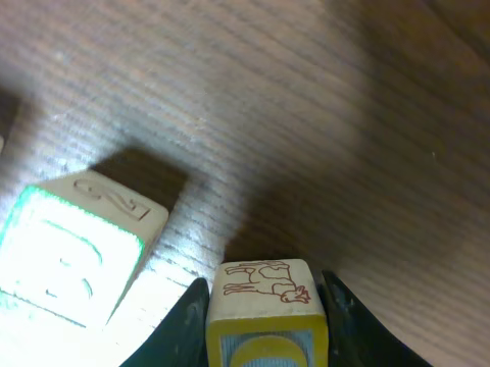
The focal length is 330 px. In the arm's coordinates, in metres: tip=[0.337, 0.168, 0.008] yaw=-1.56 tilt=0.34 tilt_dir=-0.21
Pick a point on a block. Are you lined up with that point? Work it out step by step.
Block: pixel (266, 321)
Spot straight below the gripper: (255, 303)
Gap right in the image ≈ 0.002 m
Gap up in the image ≈ 0.002 m
Image right, in the arm's axes = (cos(yaw), sin(yaw)) = (cos(-1.56), sin(-1.56)) = (0.011, -1.000)
Image up, in the arm's axes = (-sin(yaw), cos(yaw)) = (1.000, 0.011)
Move = gap right · image right + gap up · image up = 0.002 · (0.011, -1.000) + 0.002 · (1.000, 0.011) = (0.002, -0.002) m
Target = tip + move = (0.337, 0.168) + (0.002, -0.002) = (0.339, 0.166) m
Length of the move = √(0.002² + (-0.002)²) = 0.003 m
Lined up (within 0.02 m)? 0.003 < 0.02, so yes
